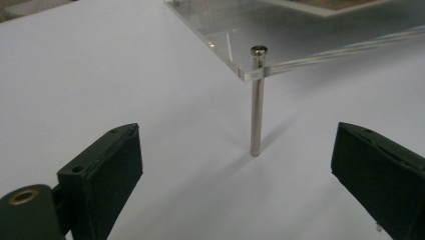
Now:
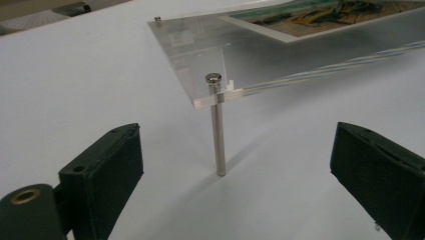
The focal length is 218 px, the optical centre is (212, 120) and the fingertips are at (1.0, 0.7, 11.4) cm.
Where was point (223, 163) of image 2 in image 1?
[258, 142]
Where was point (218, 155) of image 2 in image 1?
[253, 134]
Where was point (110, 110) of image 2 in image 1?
[134, 91]
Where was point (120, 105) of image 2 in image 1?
[144, 86]
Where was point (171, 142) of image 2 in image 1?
[200, 122]
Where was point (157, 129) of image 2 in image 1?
[185, 109]
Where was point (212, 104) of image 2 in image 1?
[257, 78]
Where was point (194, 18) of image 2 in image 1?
out of view
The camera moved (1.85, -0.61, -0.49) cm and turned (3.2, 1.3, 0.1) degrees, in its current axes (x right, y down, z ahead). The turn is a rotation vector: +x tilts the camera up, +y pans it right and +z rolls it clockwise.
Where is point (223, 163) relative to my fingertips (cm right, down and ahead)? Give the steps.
Match in image 1: (258, 142)
Lens distortion: small
Corrected for the turn = (258, 142) rotated by (-3.2, -1.3, -0.1) degrees = (253, 154)
Parallax in x = 253 - 223 = 30 px
Pixels from centre = 253 - 212 = 41 px
Depth = (focal length * move right - pixels from centre * move ahead) / parallax = (218 * 1.85 - 41 * (-0.49)) / 30 = (403.3 - (-20.09)) / 30 = 423.39 / 30 = 14.1 cm
Right of the camera = (x - centre x) * depth / focal length = (223 - 212) * 14.1 / 218 = 0.7 cm
Down from the camera = (y - centre y) * depth / focal length = (163 - 120) * 14.1 / 218 = 2.8 cm
From the fingertips = (right, down, depth) - fingertips = (0.7, 2.8, 14.1) - (1.0, 0.7, 11.4) = (-0.3, 2.1, 2.7) cm
Is that point where the fingertips would close? no
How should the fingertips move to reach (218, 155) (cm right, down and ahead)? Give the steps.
Match in image 1: (253, 134)
Lens distortion: small
Corrected for the turn = (253, 134) rotated by (-3.2, -1.3, -0.1) degrees = (248, 146)
Parallax in x = 248 - 218 = 30 px
Pixels from centre = 248 - 212 = 36 px
Depth = (focal length * move right - pixels from centre * move ahead) / parallax = (218 * 1.85 - 36 * (-0.49)) / 30 = (403.3 - (-17.64)) / 30 = 420.94 / 30 = 14.0 cm
Right of the camera = (x - centre x) * depth / focal length = (218 - 212) * 14.0 / 218 = 0.4 cm
Down from the camera = (y - centre y) * depth / focal length = (155 - 120) * 14.0 / 218 = 2.2 cm
From the fingertips = (right, down, depth) - fingertips = (0.4, 2.2, 14.0) - (1.0, 0.7, 11.4) = (-0.6, 1.5, 2.6) cm
Is that point where the fingertips would close? no
